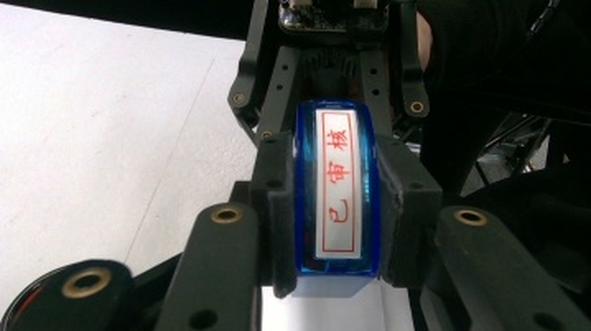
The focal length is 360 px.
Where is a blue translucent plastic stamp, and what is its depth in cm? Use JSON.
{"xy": [336, 190], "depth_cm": 9.6}
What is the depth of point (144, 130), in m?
0.336
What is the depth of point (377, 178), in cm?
9.7
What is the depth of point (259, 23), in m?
0.162
